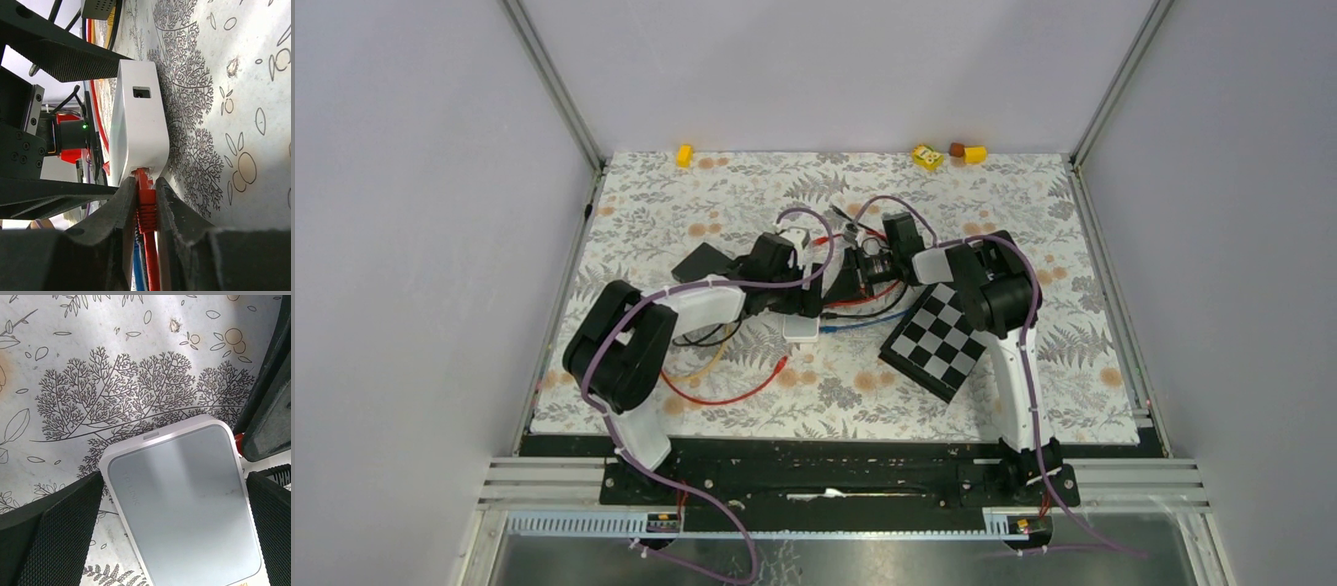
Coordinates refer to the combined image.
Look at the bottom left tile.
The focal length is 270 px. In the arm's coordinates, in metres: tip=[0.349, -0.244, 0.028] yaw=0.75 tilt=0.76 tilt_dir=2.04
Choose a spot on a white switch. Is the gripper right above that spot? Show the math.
White switch: pixel (182, 505)
Going straight down, the gripper lands at: (175, 474)
Error right in the image ≈ 0.001 m
Error up in the image ≈ -0.015 m
Image right, in the arm's axes = (cos(yaw), sin(yaw)) = (cos(0.75), sin(0.75)) = (0.732, 0.682)
Image up, in the arm's axes = (-sin(yaw), cos(yaw)) = (-0.682, 0.732)
Move = error right · image right + error up · image up = 0.001 · (0.732, 0.682) + (-0.015) · (-0.682, 0.732) = (0.011, -0.010) m
Target = tip + move = (0.349, -0.244) + (0.011, -0.010) = (0.360, -0.254) m
Distance to move = √(0.011² + (-0.010)²) = 0.015 m
Lined up (within 0.02 m)? 0.015 < 0.02, so yes
